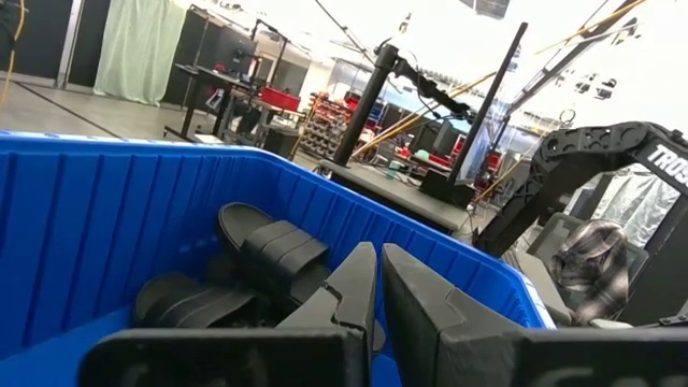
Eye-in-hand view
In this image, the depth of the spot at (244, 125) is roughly 351.7cm.
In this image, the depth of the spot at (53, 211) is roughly 28.1cm.
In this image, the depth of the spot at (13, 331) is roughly 29.4cm.
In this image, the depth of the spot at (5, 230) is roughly 25.5cm.
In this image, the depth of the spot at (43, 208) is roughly 27.3cm.
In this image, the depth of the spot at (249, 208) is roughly 48.9cm.
